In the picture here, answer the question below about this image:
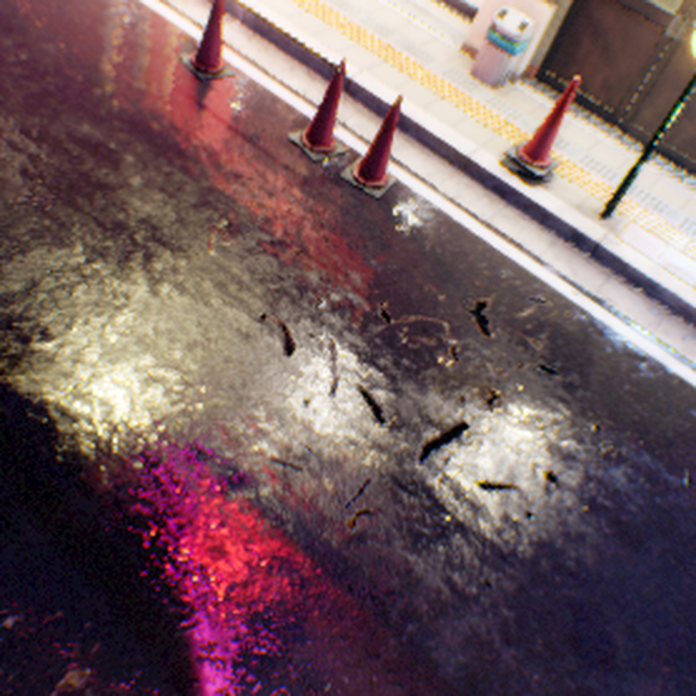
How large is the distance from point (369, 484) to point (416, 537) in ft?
1.33

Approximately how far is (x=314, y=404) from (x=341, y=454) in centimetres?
38

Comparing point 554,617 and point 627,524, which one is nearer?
point 554,617

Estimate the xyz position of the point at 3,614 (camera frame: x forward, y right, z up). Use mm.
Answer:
(3771, -1588, -1213)

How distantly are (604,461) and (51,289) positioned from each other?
150 inches

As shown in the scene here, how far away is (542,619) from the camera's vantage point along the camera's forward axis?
15.0 ft

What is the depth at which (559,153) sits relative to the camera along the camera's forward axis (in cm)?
761

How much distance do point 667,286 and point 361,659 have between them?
416 centimetres

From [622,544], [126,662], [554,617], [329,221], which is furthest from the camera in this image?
[329,221]

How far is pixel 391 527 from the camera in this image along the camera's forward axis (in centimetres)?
467

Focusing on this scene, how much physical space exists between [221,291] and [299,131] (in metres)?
2.16

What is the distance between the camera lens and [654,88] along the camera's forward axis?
7.73m

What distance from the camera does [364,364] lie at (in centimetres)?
541

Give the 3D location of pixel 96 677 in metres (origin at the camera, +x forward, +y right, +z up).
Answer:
(3.72, -1.14, -1.47)

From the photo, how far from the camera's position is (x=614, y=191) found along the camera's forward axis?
6.88m

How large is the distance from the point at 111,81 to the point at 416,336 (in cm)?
346

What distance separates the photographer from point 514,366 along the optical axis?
5.83m

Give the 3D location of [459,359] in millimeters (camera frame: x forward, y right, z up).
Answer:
(5711, 787, -60)

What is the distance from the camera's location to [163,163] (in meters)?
6.16

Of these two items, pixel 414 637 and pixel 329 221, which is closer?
pixel 414 637

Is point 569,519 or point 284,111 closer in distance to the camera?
point 569,519

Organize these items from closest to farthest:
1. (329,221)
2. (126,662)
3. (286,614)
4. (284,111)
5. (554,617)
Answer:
(126,662), (286,614), (554,617), (329,221), (284,111)

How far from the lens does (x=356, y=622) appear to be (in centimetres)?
425
